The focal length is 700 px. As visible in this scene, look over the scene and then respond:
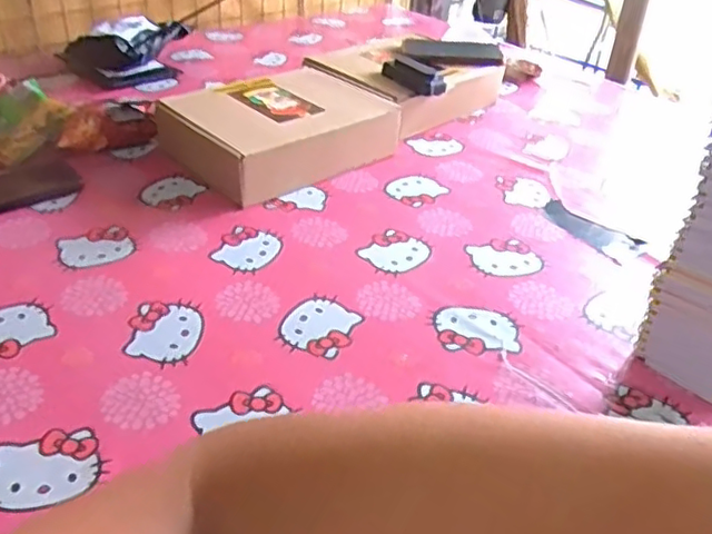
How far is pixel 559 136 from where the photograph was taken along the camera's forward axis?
1.085 metres

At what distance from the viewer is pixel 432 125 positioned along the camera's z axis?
1.069 meters

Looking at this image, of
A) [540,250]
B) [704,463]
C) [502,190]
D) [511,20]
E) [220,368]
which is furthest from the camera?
[511,20]

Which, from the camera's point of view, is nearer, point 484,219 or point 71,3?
point 484,219

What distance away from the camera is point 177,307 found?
2.235ft

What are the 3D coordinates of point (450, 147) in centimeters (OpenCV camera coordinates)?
(13.9, -17.7, 103.1)

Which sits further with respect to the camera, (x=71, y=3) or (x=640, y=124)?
(x=71, y=3)

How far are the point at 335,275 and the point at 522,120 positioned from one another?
21.38 inches

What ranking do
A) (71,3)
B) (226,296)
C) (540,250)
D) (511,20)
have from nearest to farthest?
(226,296)
(540,250)
(71,3)
(511,20)

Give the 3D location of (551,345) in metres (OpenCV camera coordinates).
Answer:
(0.190, 0.076, 0.676)

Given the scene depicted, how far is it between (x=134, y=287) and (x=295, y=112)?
1.101 ft

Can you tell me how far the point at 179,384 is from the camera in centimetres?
60.4

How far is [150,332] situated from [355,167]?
40.0 centimetres

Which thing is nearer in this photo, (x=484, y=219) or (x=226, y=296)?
(x=226, y=296)

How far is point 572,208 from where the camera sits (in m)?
0.889

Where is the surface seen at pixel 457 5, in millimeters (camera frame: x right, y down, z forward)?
(274, -705, 1872)

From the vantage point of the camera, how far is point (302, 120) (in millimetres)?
892

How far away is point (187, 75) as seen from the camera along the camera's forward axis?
119.3cm

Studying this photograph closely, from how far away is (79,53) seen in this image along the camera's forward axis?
1128 mm

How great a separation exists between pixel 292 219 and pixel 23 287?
301mm

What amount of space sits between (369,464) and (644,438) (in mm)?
77

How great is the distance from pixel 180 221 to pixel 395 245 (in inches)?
9.86

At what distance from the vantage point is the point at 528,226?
0.853 m
